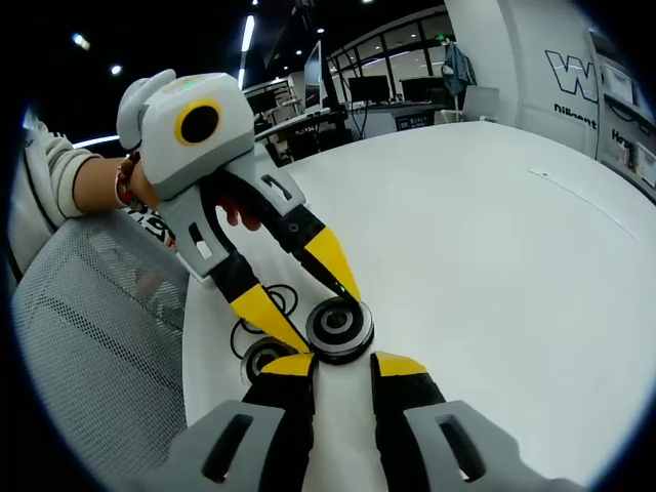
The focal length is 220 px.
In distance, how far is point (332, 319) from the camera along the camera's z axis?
12.9cm

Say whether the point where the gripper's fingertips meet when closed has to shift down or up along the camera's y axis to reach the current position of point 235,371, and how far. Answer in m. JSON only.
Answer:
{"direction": "down", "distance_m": 0.027}

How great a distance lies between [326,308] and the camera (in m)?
0.136

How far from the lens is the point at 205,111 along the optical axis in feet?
0.264

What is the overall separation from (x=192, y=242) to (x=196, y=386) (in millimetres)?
116

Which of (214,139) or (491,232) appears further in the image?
(491,232)

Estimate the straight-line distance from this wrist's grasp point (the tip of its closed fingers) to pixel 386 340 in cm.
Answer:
2.8

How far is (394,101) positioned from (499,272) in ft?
8.938

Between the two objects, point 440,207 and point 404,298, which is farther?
point 440,207

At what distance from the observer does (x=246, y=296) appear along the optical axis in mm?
109

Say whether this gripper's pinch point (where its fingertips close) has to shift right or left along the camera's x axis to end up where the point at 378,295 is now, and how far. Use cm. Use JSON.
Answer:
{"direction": "right", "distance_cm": 2.7}

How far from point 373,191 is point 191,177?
23.9 centimetres

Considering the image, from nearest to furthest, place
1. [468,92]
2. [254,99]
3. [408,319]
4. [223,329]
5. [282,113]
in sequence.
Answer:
[408,319]
[223,329]
[468,92]
[254,99]
[282,113]

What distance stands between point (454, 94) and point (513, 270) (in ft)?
8.311

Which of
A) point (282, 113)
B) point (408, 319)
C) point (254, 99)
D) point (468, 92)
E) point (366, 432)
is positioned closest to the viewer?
point (366, 432)

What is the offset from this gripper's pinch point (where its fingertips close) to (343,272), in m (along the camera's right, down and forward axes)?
(0.000, -0.049, 0.004)

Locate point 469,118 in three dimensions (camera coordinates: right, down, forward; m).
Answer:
(1.355, -1.367, 1.613)

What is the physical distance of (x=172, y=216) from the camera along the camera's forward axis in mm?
107

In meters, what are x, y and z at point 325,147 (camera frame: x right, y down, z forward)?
(-0.162, -1.364, 2.608)

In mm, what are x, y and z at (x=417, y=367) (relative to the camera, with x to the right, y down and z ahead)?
(35, 51, 81)

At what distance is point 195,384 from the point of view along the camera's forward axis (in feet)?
0.396

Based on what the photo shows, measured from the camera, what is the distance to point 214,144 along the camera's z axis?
10.0 cm

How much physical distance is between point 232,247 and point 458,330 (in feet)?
0.494

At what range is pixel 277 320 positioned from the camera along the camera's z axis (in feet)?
0.363

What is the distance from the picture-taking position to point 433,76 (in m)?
2.129

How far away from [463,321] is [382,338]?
0.057 m

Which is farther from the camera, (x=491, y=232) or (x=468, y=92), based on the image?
(x=468, y=92)
